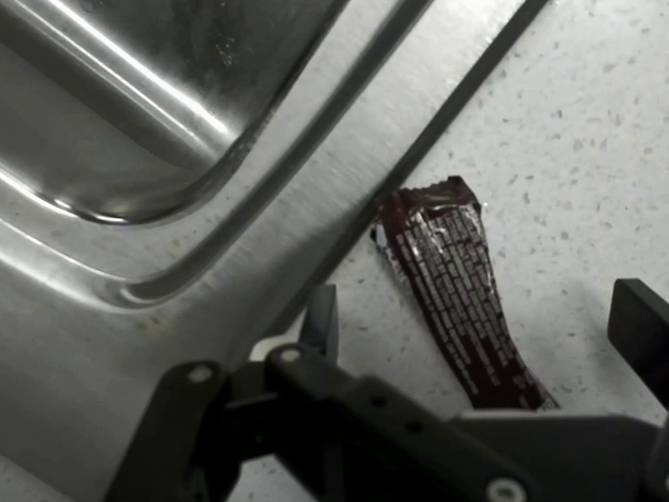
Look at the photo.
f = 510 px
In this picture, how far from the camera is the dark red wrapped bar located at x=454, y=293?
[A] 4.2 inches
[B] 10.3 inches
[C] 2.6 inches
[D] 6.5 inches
D

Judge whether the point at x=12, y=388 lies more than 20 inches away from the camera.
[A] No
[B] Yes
A

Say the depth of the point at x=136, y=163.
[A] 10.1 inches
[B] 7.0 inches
A

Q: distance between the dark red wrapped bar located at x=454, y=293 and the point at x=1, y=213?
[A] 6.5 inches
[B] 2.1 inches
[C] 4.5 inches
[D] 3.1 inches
A

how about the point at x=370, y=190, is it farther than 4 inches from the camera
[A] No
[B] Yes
B

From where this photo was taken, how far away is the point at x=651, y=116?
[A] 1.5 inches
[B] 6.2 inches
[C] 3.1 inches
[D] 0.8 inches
B

